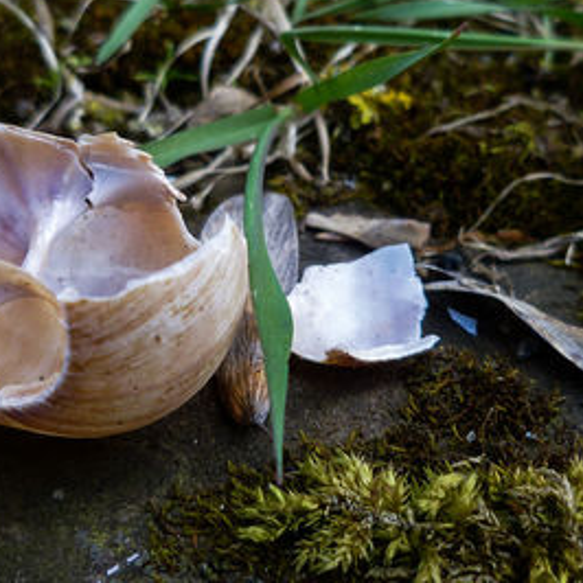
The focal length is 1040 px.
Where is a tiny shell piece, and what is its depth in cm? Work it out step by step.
Pixel: (360, 310)
Edge pixels: (296, 327), (421, 294)
Apparent size = sqrt((421 - 296)**2 + (327 - 294)**2) = 129 px
Actual size ~ 1.2 cm
Distance = focal length * actual size / apparent size = 1040 * 1.2 / 129 = 9.7 cm
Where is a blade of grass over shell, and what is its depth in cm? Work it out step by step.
Pixel: (270, 292)
Edge pixels: (266, 126), (279, 481)
Apparent size = sqrt((279 - 266)**2 + (481 - 126)**2) = 355 px
Actual size ~ 2.9 cm
Distance = focal length * actual size / apparent size = 1040 * 2.9 / 355 = 8.5 cm
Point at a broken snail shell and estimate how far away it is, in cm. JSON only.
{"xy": [42, 277], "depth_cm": 9.3}
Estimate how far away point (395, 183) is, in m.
0.12
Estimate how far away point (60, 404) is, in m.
0.08
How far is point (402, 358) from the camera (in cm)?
9.5
